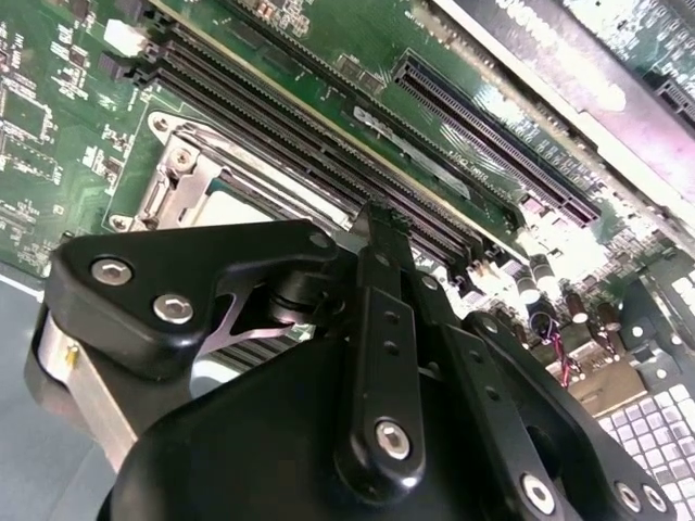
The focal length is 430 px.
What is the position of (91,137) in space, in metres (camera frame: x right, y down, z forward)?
(-0.098, -0.047, 0.164)

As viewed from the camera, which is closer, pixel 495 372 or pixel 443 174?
pixel 495 372

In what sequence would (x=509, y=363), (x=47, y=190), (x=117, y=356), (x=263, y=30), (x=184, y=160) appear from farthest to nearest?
(x=47, y=190) → (x=184, y=160) → (x=263, y=30) → (x=509, y=363) → (x=117, y=356)

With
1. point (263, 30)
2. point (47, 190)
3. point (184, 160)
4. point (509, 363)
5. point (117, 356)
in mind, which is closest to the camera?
point (117, 356)

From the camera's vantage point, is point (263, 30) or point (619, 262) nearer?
point (263, 30)

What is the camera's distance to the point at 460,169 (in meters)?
0.154

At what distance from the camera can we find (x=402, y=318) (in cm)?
9.3

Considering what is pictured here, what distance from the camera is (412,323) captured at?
93 millimetres

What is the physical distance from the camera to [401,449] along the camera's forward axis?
2.44 inches

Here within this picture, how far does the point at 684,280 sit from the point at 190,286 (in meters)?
0.176

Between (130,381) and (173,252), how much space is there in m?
0.026

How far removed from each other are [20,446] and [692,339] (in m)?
0.258

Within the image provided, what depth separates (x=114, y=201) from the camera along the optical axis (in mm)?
182

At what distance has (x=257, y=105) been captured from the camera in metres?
0.147

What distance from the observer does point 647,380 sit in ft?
0.566

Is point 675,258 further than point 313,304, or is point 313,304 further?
point 675,258

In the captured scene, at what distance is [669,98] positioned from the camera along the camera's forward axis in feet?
0.410

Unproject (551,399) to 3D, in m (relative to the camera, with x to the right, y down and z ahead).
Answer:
(0.045, 0.031, 0.095)

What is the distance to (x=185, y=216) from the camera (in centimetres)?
17.4

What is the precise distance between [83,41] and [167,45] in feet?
0.106

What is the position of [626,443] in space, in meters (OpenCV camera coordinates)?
(0.111, 0.073, 0.168)

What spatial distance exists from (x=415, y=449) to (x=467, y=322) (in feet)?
0.194
